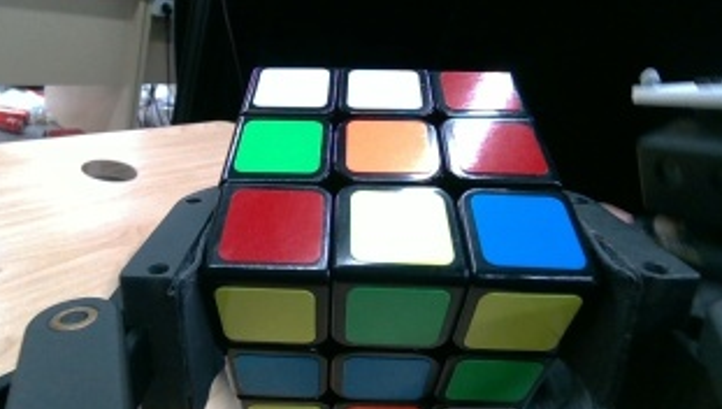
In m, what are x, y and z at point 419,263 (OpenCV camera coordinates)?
(0.009, 0.009, 0.081)

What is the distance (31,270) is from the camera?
304mm

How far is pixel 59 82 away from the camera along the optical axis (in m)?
1.589

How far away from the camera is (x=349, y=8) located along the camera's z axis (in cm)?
129.4

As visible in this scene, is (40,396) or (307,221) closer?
(40,396)

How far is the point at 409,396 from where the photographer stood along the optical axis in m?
0.104

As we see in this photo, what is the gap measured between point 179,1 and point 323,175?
5.270 feet

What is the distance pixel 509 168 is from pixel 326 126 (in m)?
0.036

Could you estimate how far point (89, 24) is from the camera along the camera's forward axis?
62.74 inches

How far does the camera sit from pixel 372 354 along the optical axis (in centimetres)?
9.3

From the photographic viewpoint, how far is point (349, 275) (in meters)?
0.080

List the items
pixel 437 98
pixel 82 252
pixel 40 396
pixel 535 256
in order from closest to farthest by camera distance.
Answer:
pixel 40 396, pixel 535 256, pixel 437 98, pixel 82 252

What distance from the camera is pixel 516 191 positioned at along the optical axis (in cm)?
9.3

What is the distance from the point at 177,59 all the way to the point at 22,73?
469mm

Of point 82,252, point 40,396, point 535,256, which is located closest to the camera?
point 40,396

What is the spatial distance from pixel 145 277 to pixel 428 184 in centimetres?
5.1

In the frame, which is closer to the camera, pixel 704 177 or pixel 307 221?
pixel 307 221

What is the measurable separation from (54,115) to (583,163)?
196.5 cm

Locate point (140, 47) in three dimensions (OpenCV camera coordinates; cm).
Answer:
(-79.6, -56.6, 177.6)

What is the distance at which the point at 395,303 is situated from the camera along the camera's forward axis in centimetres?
8.3

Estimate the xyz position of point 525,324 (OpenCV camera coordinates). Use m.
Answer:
(0.028, 0.021, 0.088)

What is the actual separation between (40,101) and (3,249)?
209.4 cm

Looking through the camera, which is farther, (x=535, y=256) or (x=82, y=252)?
(x=82, y=252)
